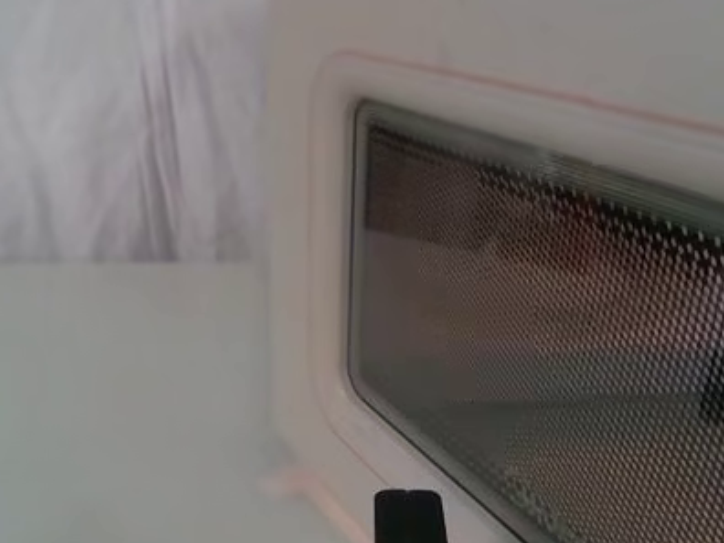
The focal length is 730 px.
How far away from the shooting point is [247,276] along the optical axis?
2.028ft

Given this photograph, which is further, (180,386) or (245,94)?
(245,94)

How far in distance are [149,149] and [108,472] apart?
1.227 feet

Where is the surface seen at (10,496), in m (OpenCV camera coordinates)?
(-0.178, 0.114, 0.367)

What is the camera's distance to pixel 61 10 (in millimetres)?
625

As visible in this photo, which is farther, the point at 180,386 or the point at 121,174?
the point at 121,174

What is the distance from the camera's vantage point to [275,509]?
0.361 m

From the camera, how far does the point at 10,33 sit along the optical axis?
0.629m

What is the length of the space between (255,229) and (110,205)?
0.140 meters

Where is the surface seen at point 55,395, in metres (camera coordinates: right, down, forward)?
(-0.190, 0.077, 0.450)

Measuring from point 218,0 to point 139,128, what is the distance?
5.45 inches

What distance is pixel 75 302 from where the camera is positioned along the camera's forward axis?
568 mm

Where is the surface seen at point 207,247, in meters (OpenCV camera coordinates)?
(-0.154, -0.024, 0.722)

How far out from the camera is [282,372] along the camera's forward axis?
1.188 feet

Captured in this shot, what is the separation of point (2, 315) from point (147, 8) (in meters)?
0.290

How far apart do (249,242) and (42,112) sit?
0.224 metres

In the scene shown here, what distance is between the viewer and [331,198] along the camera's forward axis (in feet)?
0.949

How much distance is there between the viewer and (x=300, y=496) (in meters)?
0.368

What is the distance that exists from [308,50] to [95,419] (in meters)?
0.264

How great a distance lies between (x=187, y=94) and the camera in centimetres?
66.2
